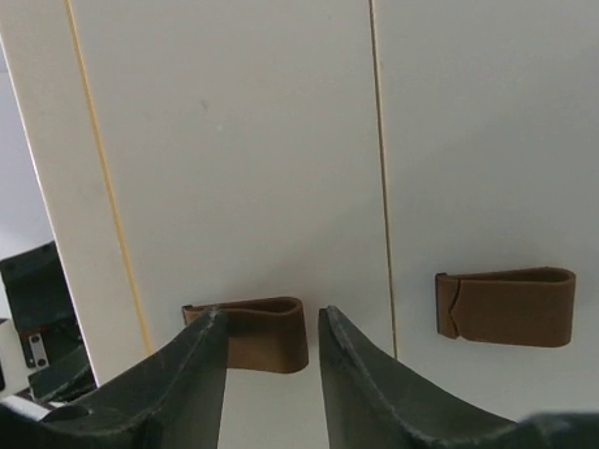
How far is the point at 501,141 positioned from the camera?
14.0cm

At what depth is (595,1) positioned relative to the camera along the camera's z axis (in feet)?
0.43

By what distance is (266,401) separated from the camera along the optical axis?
16.2 centimetres

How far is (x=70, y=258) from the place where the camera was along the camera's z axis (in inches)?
5.83

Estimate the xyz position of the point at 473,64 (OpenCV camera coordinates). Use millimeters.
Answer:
(45, -41, 135)

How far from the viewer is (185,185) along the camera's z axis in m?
0.14

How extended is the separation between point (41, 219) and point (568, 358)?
0.94m

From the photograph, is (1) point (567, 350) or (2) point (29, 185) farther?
(2) point (29, 185)

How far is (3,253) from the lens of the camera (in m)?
0.93

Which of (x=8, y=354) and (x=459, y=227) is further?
(x=8, y=354)

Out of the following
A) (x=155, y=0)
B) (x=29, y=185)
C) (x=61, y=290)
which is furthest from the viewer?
(x=29, y=185)

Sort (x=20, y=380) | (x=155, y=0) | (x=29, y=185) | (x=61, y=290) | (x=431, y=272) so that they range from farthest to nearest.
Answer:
(x=29, y=185)
(x=61, y=290)
(x=20, y=380)
(x=431, y=272)
(x=155, y=0)

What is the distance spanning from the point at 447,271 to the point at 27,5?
0.13 metres

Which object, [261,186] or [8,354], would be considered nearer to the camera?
[261,186]

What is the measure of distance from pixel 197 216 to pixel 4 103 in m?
0.89

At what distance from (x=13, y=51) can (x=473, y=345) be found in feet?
0.51

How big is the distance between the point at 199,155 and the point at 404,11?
0.212 ft

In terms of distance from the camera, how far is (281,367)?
14.8 centimetres

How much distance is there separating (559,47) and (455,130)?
0.03 m

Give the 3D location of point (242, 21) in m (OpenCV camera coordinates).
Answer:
(-0.015, -0.052, 0.131)

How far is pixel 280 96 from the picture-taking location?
137mm

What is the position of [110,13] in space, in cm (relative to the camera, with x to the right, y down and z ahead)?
(-4.8, -5.4, 13.0)

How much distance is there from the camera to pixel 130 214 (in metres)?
0.14
